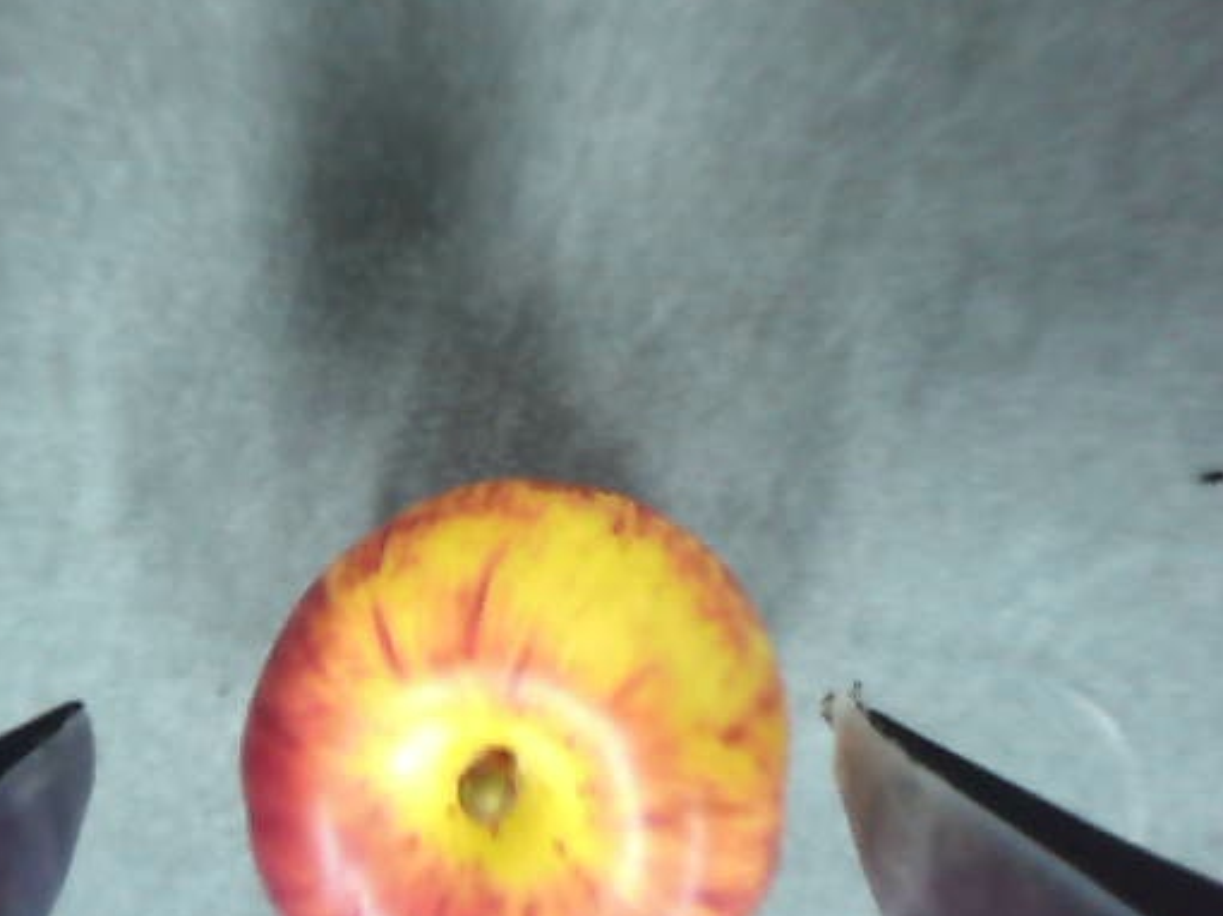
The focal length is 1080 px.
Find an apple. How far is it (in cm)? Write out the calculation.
Position in the image: (514, 758)
Edges: (243, 738), (781, 772)
Size in the image = sqrt((781 - 243)**2 + (772 - 738)**2) = 539 px
Actual size ~ 6.6 cm
Depth = focal length * actual size / size in the image = 1080 * 6.6 / 539 = 13.2 cm
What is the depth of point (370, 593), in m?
0.13
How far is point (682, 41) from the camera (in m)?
0.17
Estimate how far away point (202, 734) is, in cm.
19.9
